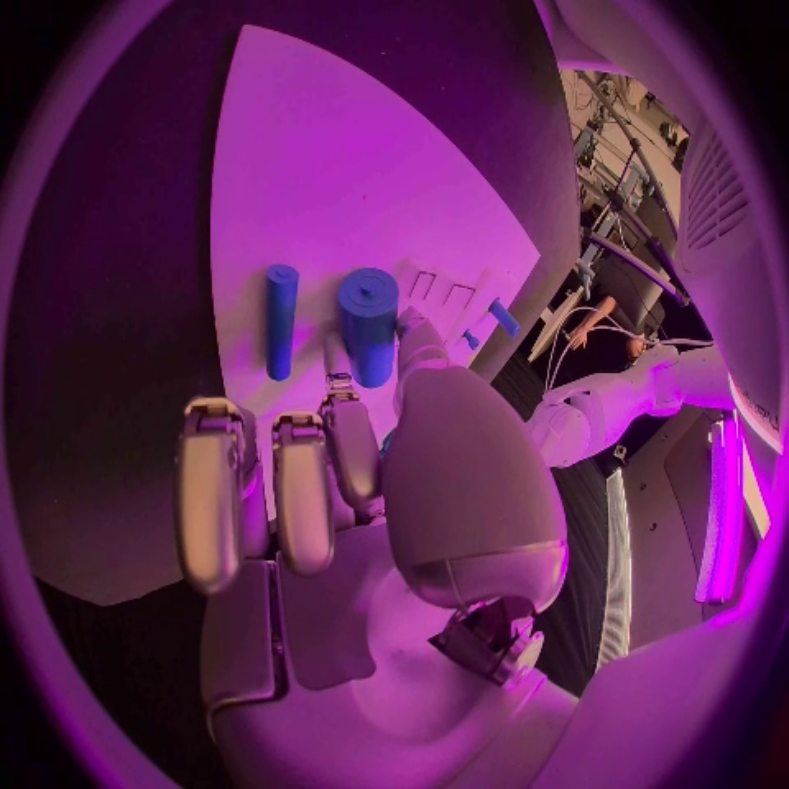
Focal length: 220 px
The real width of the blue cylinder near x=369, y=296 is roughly 2.7 cm.
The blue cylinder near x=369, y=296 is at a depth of 10.9 cm.
